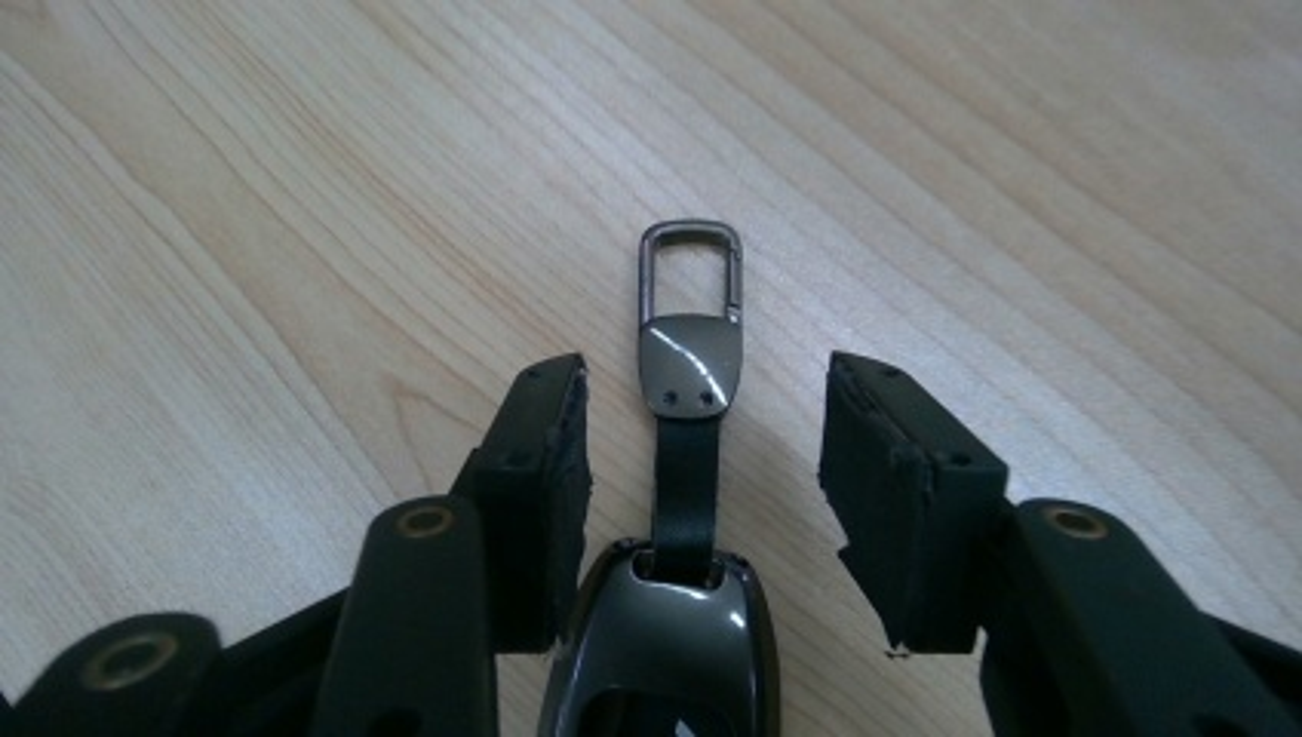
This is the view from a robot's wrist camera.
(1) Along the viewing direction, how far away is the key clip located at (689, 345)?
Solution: Around 5.2 in.
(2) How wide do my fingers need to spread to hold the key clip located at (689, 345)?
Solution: Probably around 0.8 in.
